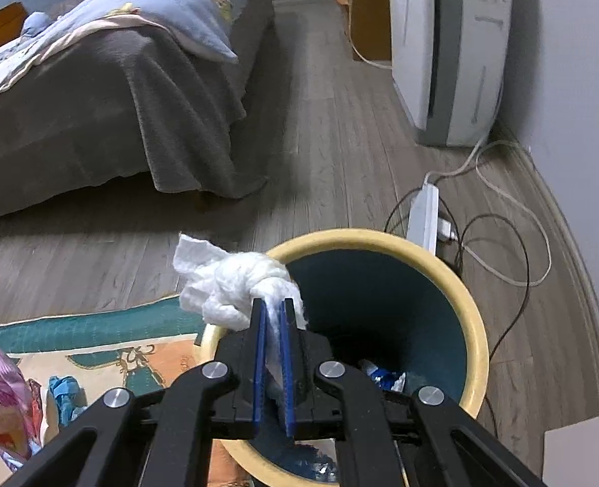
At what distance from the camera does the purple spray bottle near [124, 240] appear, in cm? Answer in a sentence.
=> I don't see a purple spray bottle.
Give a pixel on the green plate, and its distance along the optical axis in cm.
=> I don't see a green plate.
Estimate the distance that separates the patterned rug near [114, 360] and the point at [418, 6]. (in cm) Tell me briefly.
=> Just about 88.5 cm.
